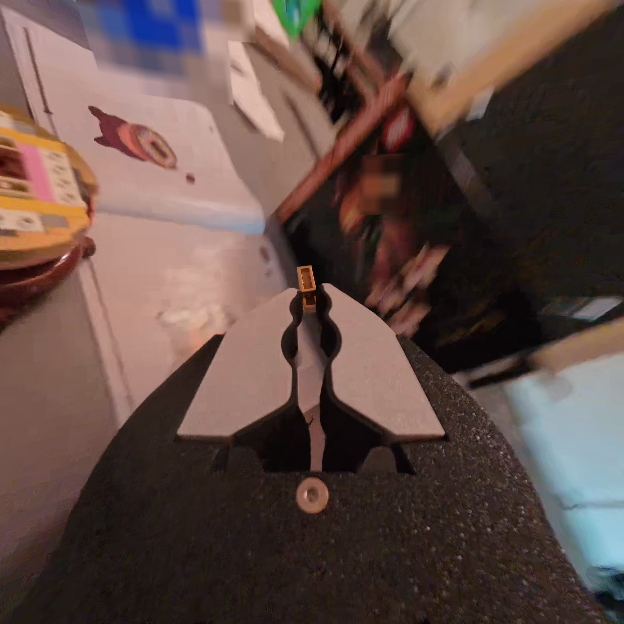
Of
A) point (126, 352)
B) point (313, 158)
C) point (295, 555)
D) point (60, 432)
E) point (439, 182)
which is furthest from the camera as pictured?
point (313, 158)

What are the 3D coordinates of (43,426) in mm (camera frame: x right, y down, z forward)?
(-130, 55, 131)

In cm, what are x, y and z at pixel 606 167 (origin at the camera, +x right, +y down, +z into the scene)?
(29.2, -14.4, 26.1)

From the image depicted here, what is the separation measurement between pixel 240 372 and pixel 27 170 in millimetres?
134

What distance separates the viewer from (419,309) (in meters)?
0.24

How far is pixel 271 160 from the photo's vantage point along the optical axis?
16.16 inches

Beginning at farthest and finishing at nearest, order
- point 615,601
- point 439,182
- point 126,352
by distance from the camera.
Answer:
point 615,601 > point 439,182 > point 126,352

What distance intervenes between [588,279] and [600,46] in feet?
0.77

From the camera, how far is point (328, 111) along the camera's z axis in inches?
95.13

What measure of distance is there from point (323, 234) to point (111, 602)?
0.30m

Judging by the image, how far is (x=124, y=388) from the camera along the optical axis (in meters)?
0.16

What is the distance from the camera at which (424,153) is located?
22.7 cm

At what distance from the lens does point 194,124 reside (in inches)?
12.54

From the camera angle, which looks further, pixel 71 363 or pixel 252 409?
pixel 71 363

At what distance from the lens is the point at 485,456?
0.06 metres

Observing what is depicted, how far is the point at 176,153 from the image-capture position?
0.28 meters

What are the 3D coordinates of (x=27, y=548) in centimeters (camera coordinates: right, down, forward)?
(-11.8, 9.8, 11.3)

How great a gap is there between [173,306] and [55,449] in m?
0.10

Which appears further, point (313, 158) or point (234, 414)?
point (313, 158)

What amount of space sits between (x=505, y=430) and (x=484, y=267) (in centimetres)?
377.4

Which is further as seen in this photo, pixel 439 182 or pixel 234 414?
pixel 439 182

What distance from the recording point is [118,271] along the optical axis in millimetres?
186

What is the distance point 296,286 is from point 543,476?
15.832 ft
